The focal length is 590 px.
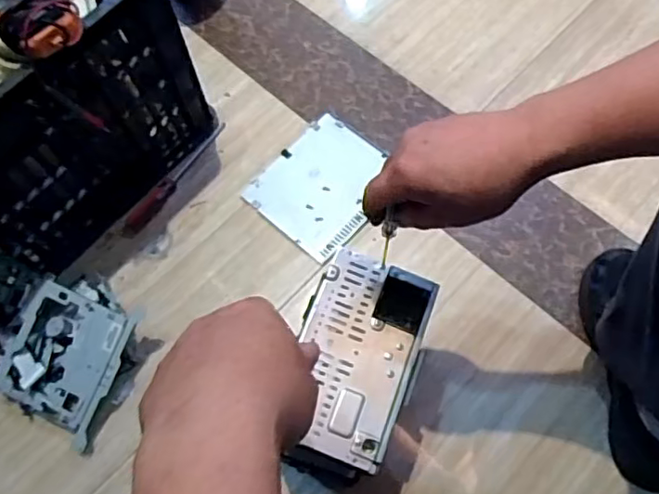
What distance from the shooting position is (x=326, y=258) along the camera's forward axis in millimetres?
762

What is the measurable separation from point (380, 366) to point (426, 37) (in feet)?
1.882

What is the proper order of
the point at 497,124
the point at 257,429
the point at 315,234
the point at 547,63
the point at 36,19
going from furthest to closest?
the point at 547,63, the point at 315,234, the point at 36,19, the point at 497,124, the point at 257,429

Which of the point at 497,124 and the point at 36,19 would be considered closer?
the point at 497,124

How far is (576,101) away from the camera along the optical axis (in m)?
0.355

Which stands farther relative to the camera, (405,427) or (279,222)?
(279,222)

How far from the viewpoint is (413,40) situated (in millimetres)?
894

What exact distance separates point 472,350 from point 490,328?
0.036 m

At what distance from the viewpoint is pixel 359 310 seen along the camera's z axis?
1.760 feet

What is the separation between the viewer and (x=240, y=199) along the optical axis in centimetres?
80.6

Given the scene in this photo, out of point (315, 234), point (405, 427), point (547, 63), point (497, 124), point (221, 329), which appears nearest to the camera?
point (221, 329)

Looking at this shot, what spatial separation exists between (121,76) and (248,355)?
20.18 inches

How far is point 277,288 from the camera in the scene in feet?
2.488

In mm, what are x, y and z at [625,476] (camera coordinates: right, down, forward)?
(320, 249, 638)

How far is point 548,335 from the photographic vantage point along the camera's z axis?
0.711m

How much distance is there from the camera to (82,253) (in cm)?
79.7

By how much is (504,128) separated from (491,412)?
41.5cm

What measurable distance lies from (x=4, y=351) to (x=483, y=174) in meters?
0.620

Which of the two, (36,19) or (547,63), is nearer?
(36,19)

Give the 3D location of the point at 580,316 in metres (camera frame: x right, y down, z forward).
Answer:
(0.303, 0.084, 0.713)

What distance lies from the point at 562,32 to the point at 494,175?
0.635 meters

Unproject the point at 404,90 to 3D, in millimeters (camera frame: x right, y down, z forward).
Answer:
(109, -229, 864)

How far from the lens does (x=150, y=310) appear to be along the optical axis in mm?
758
